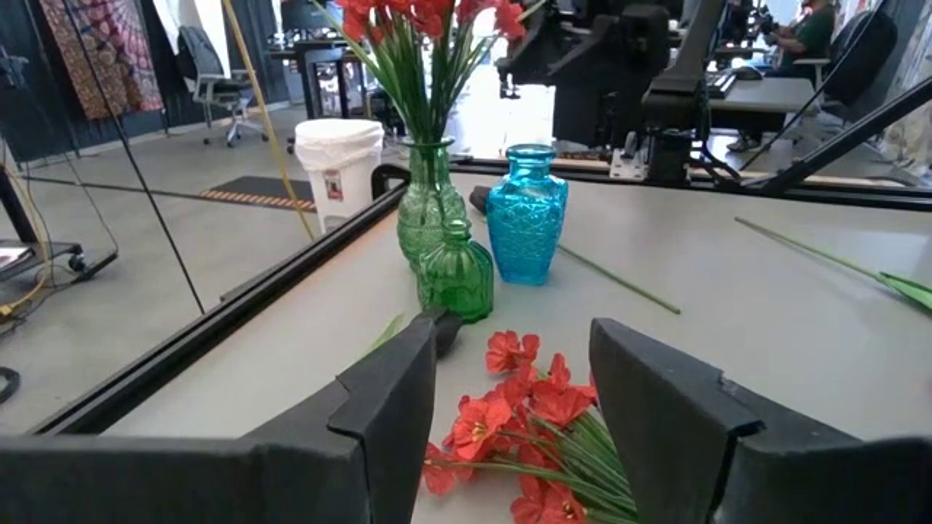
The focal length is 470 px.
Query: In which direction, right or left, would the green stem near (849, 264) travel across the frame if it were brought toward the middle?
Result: left
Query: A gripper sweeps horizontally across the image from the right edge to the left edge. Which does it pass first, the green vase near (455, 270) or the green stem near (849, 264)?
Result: the green stem
